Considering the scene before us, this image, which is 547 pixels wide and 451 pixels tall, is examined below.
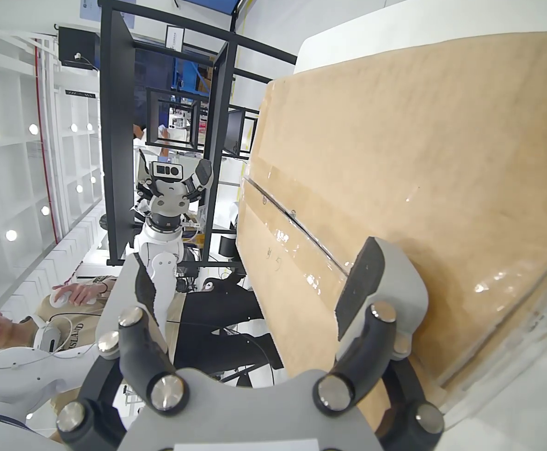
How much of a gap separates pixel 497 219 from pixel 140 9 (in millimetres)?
873

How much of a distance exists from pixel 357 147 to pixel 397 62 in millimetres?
40

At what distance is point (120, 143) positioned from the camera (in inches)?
28.10

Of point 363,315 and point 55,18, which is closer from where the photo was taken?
point 363,315

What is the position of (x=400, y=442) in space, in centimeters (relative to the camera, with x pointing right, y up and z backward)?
(3.3, -5.6, -5.4)

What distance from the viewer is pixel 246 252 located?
30.3 cm

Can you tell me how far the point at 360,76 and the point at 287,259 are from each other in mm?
136

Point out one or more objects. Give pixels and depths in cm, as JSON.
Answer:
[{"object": "worktop", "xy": [342, 36], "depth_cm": 40.3}]

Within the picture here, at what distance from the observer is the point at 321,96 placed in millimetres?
159

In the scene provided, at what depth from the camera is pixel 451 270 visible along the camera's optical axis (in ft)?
0.247

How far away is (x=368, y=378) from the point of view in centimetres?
5.9

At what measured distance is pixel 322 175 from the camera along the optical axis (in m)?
0.150

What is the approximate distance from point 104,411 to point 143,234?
0.455 metres

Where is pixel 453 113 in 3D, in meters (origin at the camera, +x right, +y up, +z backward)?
(0.063, 0.039, -0.078)

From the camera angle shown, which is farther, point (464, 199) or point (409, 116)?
point (409, 116)

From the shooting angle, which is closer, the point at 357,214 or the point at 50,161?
the point at 357,214

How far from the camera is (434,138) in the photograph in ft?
0.275

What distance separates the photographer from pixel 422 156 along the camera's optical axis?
0.288 ft
